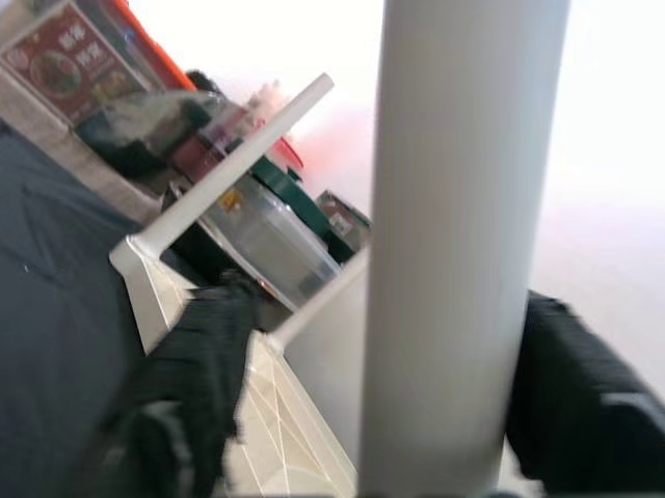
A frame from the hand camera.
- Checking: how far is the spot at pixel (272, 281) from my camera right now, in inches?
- 36 in
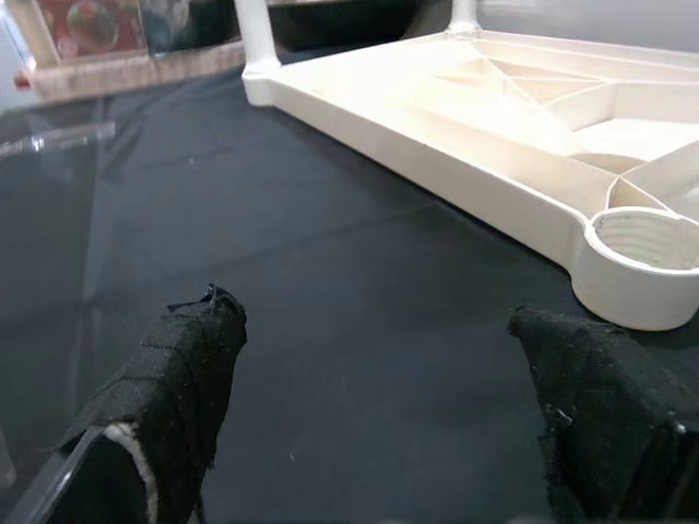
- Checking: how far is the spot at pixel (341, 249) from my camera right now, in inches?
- 11 in
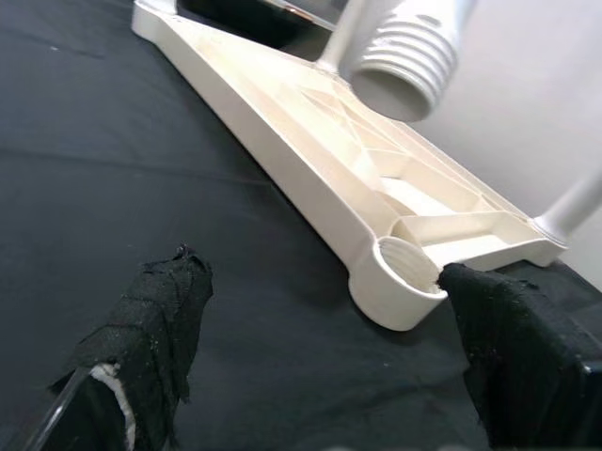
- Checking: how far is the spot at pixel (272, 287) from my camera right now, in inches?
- 9 in
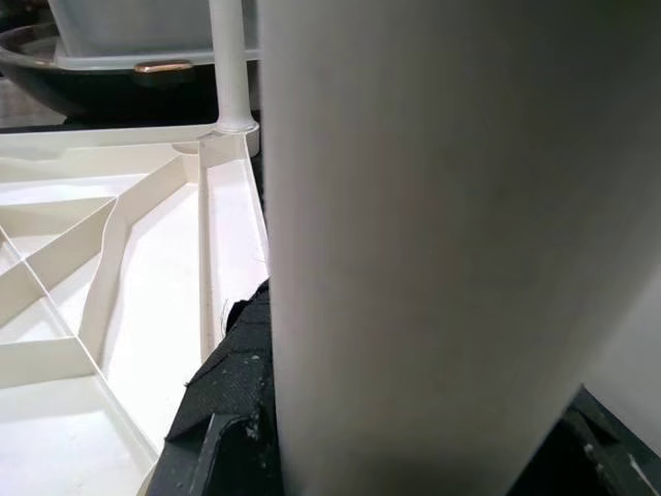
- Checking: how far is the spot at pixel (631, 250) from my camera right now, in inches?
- 2 in
